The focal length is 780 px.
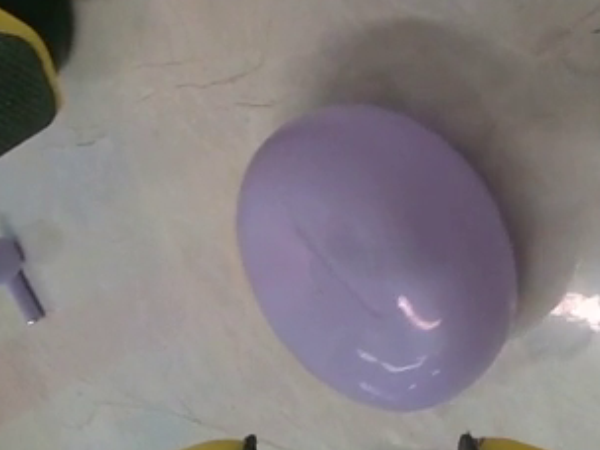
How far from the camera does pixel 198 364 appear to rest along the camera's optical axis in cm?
20.3

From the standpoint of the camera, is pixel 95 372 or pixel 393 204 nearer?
pixel 393 204

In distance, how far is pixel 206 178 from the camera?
0.167 meters

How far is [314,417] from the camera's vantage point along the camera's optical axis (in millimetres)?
173

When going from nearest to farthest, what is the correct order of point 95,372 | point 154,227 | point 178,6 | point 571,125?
point 571,125 < point 178,6 < point 154,227 < point 95,372

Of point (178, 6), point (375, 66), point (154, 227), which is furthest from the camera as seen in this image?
point (154, 227)

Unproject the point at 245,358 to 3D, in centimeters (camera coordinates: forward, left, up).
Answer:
(18.4, 1.2, -3.1)

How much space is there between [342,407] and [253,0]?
8.4 centimetres

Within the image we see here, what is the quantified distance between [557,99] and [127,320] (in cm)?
15.4

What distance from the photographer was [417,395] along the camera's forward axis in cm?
11.4

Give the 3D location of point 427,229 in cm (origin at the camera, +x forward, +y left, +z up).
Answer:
(10.3, -1.7, -0.1)

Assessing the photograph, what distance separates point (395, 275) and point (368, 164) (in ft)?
0.051

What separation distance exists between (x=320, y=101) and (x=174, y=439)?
0.135 metres

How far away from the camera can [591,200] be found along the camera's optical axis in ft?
0.337

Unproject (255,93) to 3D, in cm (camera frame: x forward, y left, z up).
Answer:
(14.5, 0.8, 2.5)

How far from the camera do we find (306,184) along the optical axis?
0.112 metres

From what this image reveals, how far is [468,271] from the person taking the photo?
103 millimetres

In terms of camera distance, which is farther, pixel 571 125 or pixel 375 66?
pixel 375 66

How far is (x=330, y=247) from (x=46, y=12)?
3.95 inches

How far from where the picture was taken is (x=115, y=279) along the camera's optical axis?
220 millimetres

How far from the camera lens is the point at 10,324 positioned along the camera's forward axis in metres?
0.300

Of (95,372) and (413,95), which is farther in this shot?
(95,372)

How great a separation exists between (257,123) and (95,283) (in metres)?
0.103
